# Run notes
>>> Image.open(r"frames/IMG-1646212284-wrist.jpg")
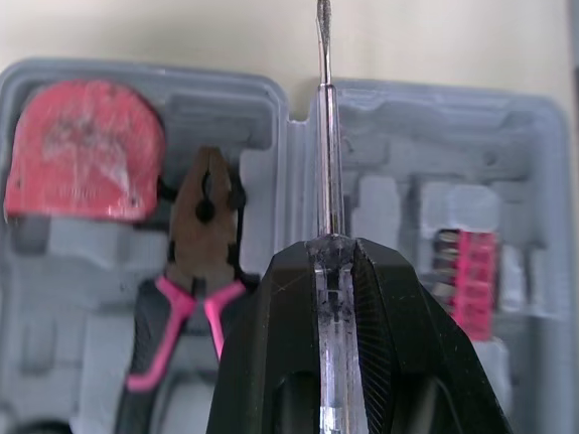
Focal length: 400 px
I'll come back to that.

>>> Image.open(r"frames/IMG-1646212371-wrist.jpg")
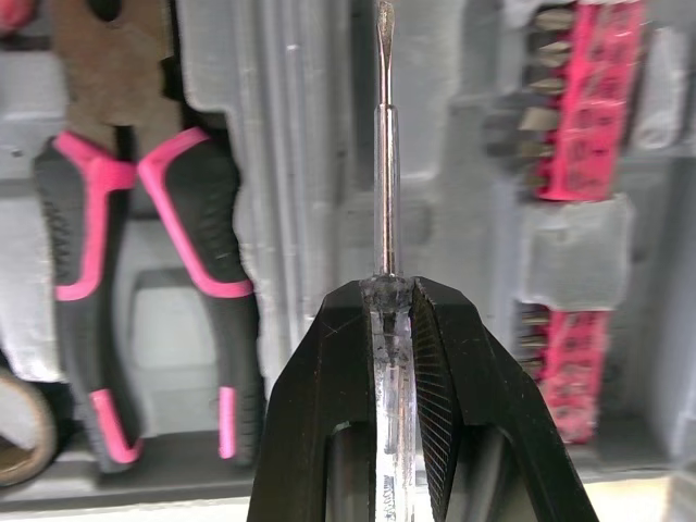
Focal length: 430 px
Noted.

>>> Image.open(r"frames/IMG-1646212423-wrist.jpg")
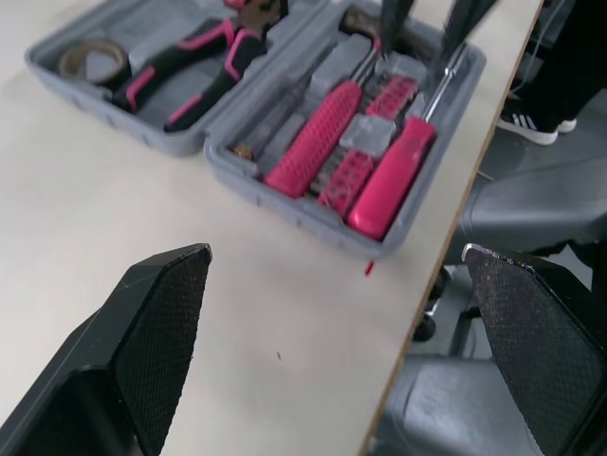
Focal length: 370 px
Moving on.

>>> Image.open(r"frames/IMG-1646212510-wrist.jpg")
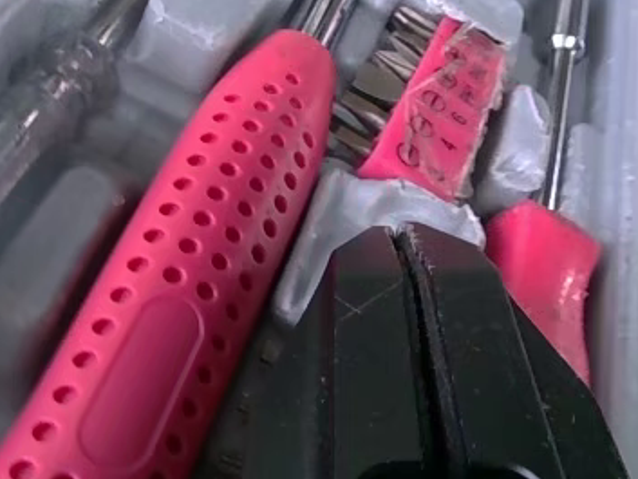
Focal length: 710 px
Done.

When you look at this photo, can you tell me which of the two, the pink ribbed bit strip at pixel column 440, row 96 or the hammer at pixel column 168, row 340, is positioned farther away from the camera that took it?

The pink ribbed bit strip.

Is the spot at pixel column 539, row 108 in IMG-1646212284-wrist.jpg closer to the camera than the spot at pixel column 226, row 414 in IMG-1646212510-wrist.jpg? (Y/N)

N.

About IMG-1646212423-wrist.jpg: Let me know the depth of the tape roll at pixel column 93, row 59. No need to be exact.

About 24 centimeters.

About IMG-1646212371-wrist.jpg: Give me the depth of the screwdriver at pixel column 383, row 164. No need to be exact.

About 10 centimeters.

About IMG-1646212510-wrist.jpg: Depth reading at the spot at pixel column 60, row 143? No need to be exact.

About 10 centimeters.

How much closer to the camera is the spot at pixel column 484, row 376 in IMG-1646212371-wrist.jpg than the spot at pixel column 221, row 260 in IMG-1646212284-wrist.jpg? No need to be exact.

10 centimeters.

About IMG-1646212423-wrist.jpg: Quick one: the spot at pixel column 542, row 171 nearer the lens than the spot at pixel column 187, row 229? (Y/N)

N.

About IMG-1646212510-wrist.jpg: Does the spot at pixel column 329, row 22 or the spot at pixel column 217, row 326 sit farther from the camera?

The spot at pixel column 329, row 22.

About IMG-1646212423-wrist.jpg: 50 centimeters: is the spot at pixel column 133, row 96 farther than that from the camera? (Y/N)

N.

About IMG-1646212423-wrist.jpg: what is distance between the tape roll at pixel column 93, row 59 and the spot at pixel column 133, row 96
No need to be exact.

About 5 centimeters.

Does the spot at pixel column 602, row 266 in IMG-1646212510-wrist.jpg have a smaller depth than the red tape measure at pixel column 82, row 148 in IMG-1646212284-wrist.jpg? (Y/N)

Y.

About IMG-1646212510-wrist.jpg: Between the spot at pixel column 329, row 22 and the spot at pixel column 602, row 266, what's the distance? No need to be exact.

About 7 centimeters.

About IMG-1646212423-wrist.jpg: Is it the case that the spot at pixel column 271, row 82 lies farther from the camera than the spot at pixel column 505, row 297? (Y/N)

Y.

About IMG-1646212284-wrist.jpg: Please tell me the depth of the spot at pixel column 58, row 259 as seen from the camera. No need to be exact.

About 16 centimeters.

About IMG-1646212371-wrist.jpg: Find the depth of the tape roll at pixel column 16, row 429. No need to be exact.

About 13 centimeters.

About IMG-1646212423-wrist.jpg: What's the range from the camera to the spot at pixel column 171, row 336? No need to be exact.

About 7 centimeters.

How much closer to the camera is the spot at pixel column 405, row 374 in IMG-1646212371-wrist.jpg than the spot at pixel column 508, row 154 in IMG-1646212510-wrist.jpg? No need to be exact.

4 centimeters.

